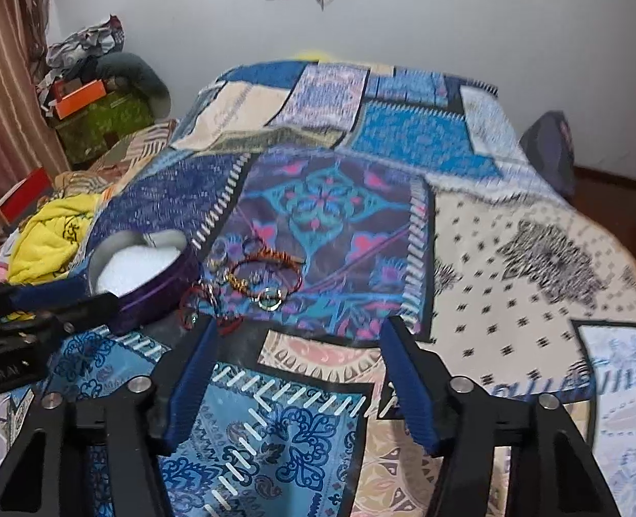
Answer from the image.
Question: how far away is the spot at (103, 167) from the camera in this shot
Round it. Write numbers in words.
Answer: Ninety-seven centimetres

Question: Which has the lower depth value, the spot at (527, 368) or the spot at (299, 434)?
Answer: The spot at (527, 368)

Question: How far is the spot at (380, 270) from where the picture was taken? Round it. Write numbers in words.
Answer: Twenty-six centimetres

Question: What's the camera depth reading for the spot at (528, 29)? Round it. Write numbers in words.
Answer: Ninety centimetres

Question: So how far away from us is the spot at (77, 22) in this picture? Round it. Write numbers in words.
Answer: One hundred fifteen centimetres

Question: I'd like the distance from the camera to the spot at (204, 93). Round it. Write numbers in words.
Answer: Sixty-eight centimetres

